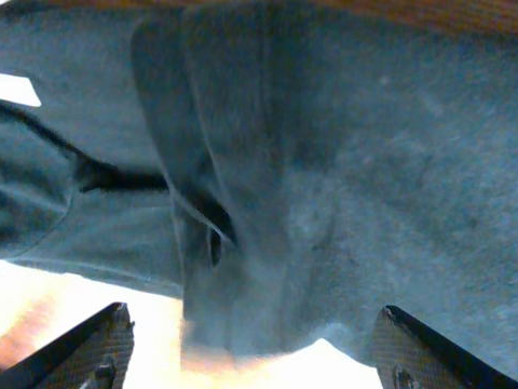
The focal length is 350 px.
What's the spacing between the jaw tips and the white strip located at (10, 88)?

About 149 millimetres.

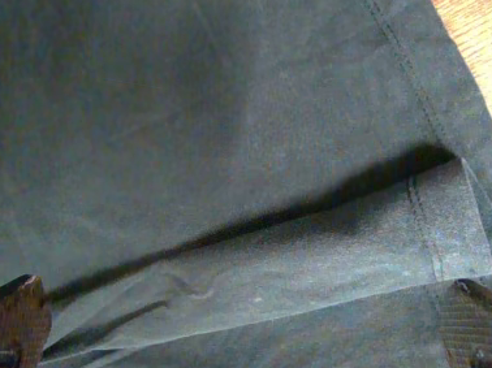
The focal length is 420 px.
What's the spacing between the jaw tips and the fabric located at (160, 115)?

About 160 millimetres.

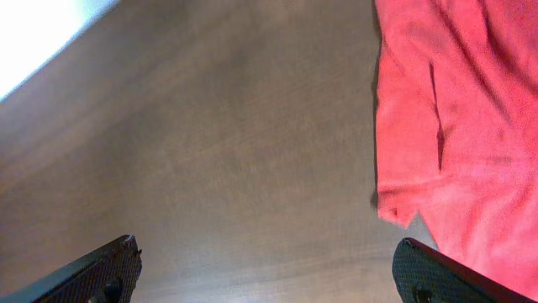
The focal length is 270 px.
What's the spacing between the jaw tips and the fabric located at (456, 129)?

About 218 millimetres.

